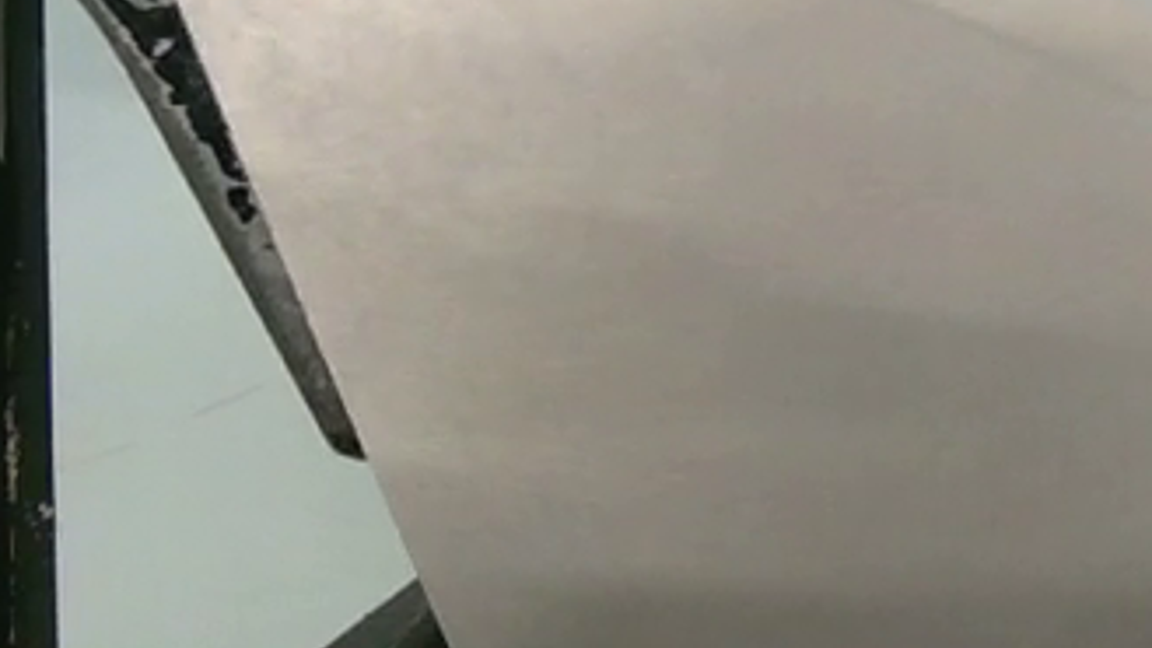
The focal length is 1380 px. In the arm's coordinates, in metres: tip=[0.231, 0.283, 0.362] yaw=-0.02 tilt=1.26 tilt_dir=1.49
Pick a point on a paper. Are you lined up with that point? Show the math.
Paper: pixel (852, 327)
Going straight down, the gripper lands at: (729, 576)
Gap right in the image: about -0.004 m
Gap up in the image: about -0.001 m
Image right, in the arm's axes = (cos(yaw), sin(yaw)) = (cos(-0.02), sin(-0.02)) = (1.000, -0.020)
Image up, in the arm's axes = (-sin(yaw), cos(yaw)) = (0.020, 1.000)
Move = gap right * image right + gap up * image up = -0.004 * (1.000, -0.020) + (-0.001) * (0.020, 1.000) = (-0.004, -0.001) m
New position = tip + move = (0.231, 0.283) + (-0.004, -0.001) = (0.227, 0.282) m
Distance to move = sqrt((-0.004)^2 + (-0.001)^2) = 0.004 m
Lined up (within 0.02 m)? 0.004 < 0.02, so yes
